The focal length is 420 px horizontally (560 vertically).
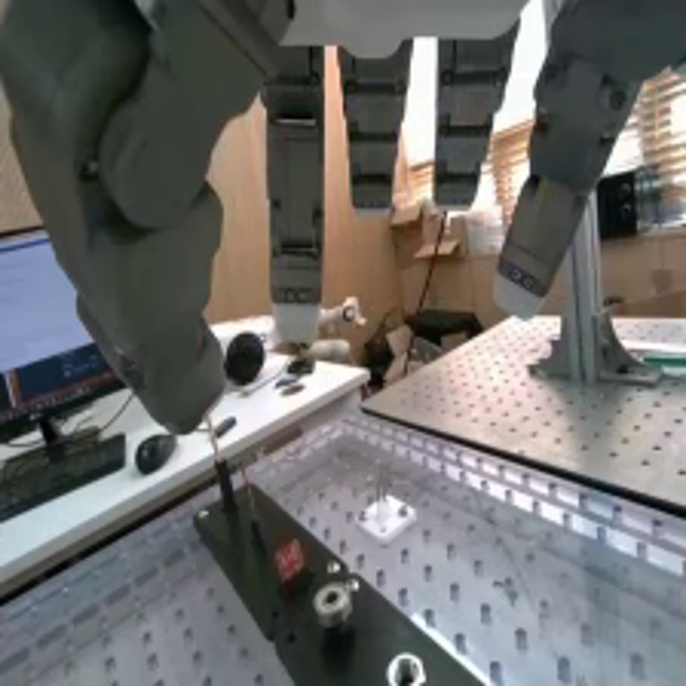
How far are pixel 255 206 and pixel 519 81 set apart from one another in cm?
174.1

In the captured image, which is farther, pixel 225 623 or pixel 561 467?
pixel 561 467

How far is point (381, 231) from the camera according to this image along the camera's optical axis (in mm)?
3414

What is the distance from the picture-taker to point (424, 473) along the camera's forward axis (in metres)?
0.410

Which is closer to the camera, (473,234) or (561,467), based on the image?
(561,467)

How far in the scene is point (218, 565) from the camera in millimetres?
359

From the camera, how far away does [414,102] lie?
341.6 centimetres

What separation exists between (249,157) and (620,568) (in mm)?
2743

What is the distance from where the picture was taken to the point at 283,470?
48.9cm

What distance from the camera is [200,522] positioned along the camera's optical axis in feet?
1.359

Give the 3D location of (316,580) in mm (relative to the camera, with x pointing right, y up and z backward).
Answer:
(-22, -131, -305)

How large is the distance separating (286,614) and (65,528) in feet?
1.762

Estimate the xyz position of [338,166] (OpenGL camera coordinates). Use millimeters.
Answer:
(-67, 992, -3159)

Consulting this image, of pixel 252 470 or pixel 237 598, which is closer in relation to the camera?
pixel 237 598

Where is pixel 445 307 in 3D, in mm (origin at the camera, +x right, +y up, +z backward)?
(753, 195, -3220)

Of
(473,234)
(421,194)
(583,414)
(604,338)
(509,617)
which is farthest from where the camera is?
(421,194)

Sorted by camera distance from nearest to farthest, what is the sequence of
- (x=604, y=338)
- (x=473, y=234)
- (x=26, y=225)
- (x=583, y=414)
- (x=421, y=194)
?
(x=583, y=414) → (x=604, y=338) → (x=26, y=225) → (x=473, y=234) → (x=421, y=194)

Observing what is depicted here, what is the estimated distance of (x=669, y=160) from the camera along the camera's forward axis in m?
2.116

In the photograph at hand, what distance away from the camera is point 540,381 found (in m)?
0.526

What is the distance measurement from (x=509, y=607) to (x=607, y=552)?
0.076 metres

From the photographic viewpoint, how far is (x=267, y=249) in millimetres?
2769

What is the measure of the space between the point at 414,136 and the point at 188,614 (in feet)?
11.568

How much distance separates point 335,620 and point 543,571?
5.43 inches
